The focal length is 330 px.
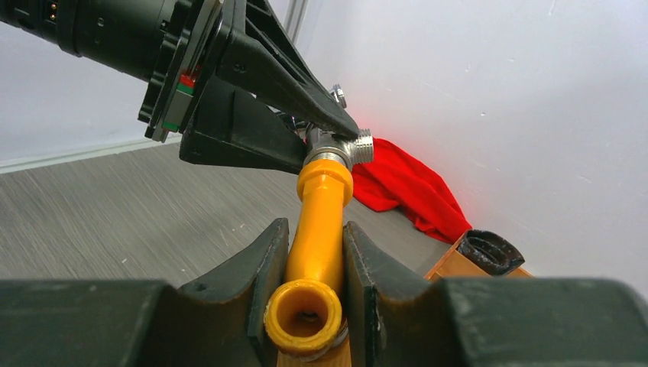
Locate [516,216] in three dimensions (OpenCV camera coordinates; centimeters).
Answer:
(37.4, 5.6, 62.6)

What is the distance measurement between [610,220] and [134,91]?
866 millimetres

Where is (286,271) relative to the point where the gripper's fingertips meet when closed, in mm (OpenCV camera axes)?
(-8, 11, -36)

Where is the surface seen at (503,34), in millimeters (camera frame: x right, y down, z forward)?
(315, -264, 563)

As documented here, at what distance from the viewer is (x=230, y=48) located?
13.2 centimetres

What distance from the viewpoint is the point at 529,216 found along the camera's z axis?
61.2cm

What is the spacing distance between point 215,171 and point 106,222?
203 millimetres

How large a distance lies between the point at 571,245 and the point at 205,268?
2.033 ft

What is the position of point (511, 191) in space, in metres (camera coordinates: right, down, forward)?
(0.362, 0.007, 0.620)

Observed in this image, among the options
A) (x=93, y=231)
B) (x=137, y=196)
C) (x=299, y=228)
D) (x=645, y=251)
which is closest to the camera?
(x=299, y=228)

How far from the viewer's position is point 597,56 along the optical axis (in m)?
0.503

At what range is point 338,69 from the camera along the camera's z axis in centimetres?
76.9

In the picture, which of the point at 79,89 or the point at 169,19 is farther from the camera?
the point at 79,89

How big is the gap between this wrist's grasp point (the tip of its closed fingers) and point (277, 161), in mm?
53

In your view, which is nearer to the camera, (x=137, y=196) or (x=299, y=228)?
(x=299, y=228)

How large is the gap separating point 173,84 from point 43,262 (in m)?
0.355

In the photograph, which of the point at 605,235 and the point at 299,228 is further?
the point at 605,235

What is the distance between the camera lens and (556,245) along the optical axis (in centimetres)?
59.9

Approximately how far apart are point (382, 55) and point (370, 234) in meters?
0.378

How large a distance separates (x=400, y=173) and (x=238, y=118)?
51.5 cm

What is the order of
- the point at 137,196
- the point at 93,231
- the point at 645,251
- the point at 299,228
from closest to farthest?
the point at 299,228 < the point at 93,231 < the point at 137,196 < the point at 645,251

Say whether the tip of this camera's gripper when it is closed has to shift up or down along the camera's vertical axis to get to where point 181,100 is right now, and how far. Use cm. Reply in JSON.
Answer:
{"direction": "up", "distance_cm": 5.7}

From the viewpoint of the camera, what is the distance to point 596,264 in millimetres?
570

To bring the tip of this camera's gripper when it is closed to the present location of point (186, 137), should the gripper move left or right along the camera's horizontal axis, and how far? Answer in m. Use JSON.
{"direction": "left", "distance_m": 0.064}

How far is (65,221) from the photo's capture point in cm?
41.8

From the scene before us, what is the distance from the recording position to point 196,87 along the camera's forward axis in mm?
144

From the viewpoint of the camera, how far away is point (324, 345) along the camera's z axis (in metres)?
0.086
